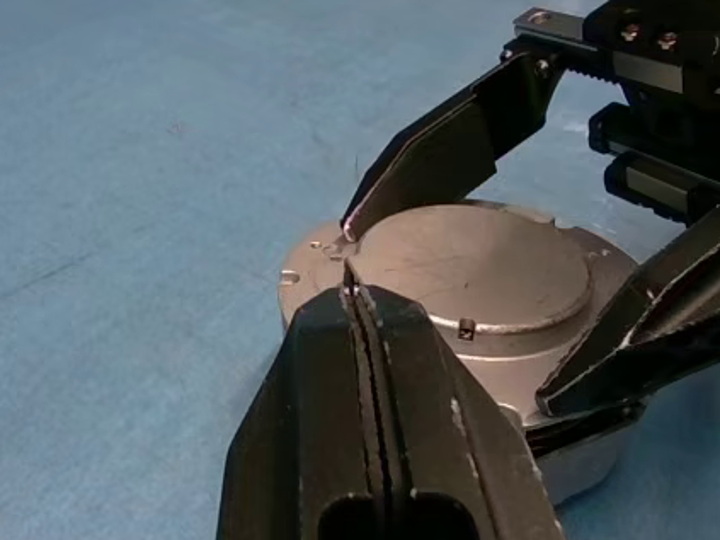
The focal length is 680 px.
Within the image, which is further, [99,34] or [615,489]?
[99,34]

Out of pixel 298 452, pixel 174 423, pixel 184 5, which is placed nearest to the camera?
pixel 298 452

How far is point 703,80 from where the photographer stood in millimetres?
144

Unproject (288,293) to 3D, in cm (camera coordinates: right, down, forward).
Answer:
(-1.8, 0.6, 16.7)

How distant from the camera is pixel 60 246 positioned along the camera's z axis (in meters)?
0.225

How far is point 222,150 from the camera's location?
277mm

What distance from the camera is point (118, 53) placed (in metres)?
0.333

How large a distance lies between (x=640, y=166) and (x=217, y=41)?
0.816 ft

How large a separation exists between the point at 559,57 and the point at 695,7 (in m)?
0.035

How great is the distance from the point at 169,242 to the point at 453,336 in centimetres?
12.7

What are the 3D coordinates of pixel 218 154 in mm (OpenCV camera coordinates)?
(-60, -49, 276)

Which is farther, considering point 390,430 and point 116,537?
point 116,537

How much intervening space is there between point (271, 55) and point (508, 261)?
23.4cm

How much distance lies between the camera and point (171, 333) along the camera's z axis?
0.669 feet

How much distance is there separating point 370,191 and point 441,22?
259 mm

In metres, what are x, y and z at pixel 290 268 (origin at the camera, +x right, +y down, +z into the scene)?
(-0.018, 0.000, 0.173)

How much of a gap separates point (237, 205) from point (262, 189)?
13mm

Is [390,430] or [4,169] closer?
[390,430]

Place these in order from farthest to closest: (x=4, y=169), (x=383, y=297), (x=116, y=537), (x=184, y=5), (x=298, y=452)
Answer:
(x=184, y=5)
(x=4, y=169)
(x=116, y=537)
(x=383, y=297)
(x=298, y=452)

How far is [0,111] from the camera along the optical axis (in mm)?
282

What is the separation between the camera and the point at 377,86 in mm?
331

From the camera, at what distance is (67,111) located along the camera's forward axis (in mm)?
288

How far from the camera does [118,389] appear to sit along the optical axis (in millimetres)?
187
